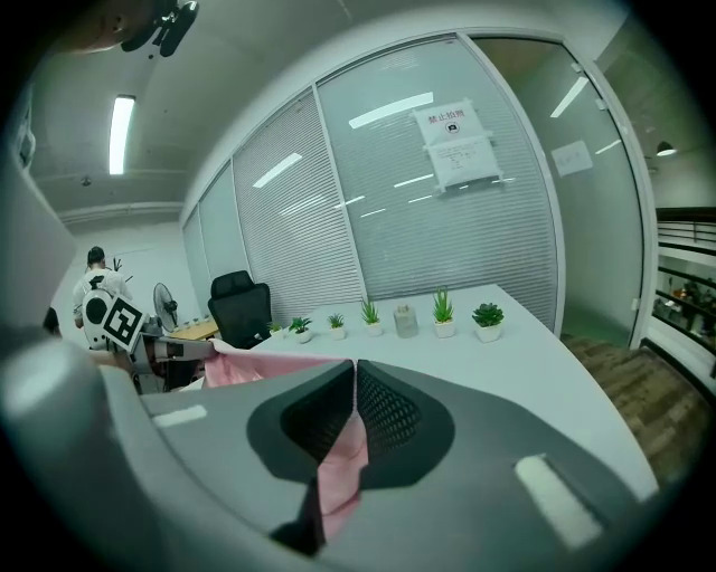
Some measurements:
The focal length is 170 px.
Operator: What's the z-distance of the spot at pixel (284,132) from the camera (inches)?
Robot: Depth: 39.2 in.
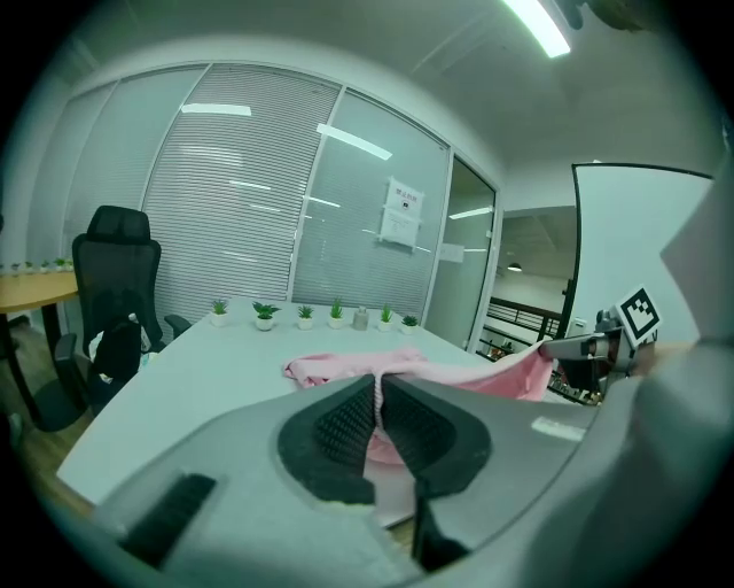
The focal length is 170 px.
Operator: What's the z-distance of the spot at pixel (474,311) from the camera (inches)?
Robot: Depth: 77.2 in.
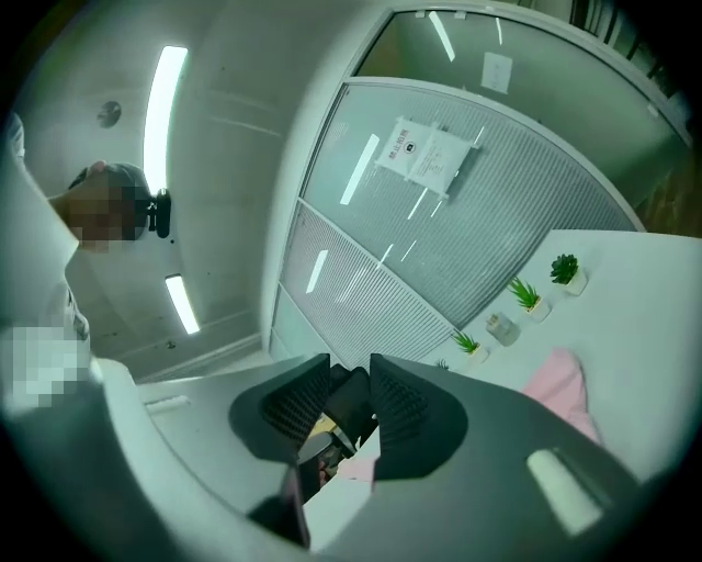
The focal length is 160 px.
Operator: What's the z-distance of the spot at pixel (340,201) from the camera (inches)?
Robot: Depth: 45.9 in.
